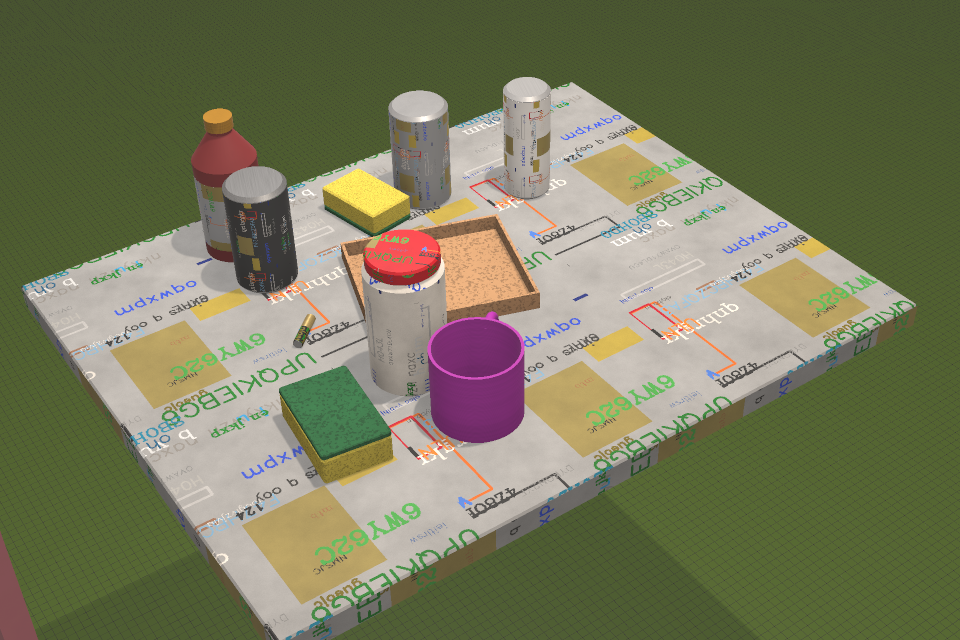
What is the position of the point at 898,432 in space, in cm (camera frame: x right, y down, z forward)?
(72.6, 19.5, 238.5)

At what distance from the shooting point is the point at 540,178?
156.8 cm

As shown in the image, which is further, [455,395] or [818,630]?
[818,630]

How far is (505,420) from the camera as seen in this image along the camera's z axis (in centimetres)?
126.6

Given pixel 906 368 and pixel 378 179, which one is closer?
pixel 378 179

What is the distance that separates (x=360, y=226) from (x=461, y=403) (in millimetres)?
365

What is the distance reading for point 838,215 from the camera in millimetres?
2901

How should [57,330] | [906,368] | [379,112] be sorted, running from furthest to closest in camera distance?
[379,112], [906,368], [57,330]

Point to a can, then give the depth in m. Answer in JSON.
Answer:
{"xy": [526, 137], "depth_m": 1.529}

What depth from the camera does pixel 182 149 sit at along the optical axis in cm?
316.1

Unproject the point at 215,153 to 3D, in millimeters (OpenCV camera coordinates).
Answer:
(-275, -173, 1428)

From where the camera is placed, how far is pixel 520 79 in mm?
1533

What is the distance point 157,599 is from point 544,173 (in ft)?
3.29

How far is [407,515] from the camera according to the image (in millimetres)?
1204

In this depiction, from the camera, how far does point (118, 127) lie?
3244mm

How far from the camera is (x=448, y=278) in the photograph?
1466 mm

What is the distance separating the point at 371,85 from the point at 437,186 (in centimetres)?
188.3

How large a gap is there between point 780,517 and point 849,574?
149 mm
